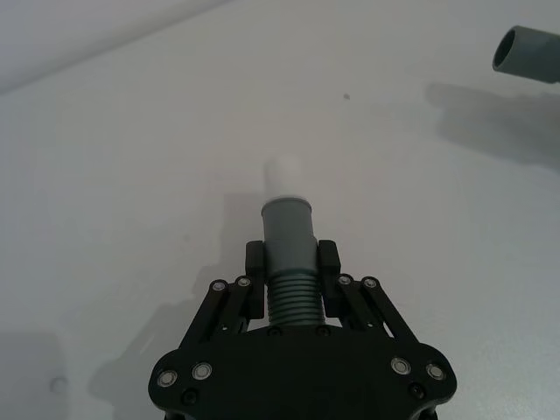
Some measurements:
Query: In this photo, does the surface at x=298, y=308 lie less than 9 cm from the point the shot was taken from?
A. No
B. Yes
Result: A.
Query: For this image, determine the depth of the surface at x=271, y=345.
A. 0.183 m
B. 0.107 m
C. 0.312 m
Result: B.
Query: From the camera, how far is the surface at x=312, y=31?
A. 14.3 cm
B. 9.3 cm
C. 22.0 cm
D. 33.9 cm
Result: D.
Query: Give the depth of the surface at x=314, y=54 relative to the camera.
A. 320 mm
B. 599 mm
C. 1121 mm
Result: A.
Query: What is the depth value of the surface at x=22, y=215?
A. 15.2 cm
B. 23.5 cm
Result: B.
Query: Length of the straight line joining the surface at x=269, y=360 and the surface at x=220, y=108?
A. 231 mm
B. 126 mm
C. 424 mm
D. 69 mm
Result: A.
